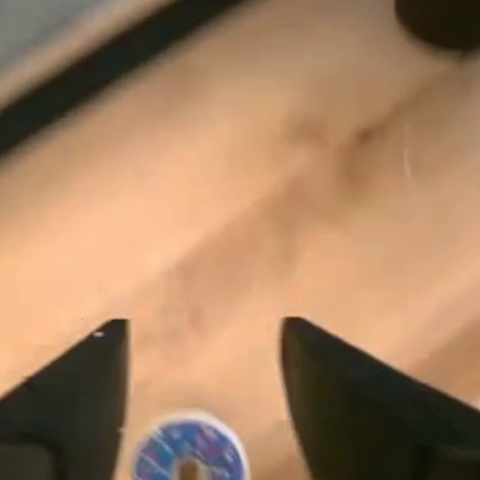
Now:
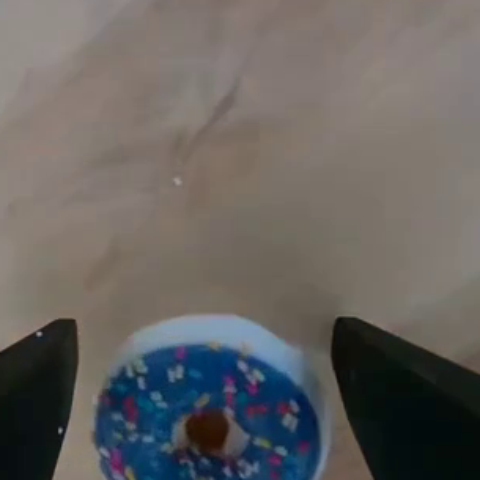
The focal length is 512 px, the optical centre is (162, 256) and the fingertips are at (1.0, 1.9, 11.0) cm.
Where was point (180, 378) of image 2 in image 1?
[179, 438]
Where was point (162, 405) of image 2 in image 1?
[170, 452]
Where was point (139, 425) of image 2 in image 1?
[158, 463]
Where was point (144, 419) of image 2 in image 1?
[161, 459]
